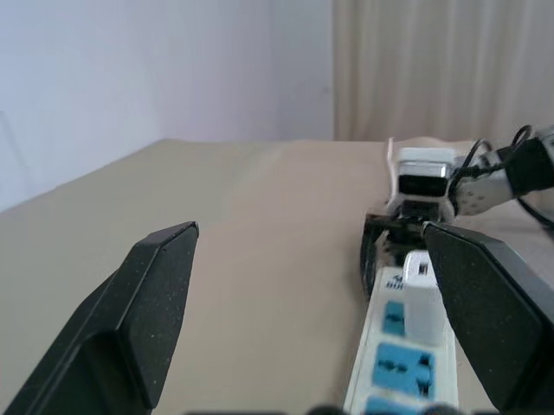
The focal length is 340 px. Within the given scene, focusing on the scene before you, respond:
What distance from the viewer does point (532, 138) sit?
346 millimetres

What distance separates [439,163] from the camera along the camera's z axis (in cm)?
29.5

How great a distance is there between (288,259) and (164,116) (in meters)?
0.713

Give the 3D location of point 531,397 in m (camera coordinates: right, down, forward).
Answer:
(0.047, 0.035, 0.062)

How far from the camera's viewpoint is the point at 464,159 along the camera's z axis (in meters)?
0.360

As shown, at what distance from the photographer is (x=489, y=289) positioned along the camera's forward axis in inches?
2.79

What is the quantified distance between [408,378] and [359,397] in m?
0.032

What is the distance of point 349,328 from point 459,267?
8.45 inches

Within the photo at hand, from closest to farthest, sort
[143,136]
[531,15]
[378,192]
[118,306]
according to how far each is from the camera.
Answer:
[118,306] < [378,192] < [143,136] < [531,15]

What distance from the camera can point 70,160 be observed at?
670 mm

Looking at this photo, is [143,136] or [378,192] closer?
[378,192]

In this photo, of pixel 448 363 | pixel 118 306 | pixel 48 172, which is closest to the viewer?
pixel 118 306

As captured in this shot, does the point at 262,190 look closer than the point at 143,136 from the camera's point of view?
Yes

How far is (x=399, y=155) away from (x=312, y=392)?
0.690 ft

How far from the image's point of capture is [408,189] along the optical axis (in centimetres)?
32.0

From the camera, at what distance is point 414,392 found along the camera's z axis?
0.191 m

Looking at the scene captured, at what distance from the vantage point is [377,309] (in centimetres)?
25.3

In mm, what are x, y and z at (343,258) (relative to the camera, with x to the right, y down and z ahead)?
(71, 54, 366)

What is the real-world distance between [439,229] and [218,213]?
0.415 m

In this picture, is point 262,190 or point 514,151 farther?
point 262,190

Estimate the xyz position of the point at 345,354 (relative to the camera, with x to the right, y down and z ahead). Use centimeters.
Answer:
(5.2, 11.0, 25.5)

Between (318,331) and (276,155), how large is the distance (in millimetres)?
502

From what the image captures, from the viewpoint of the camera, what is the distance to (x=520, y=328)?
6.2 cm
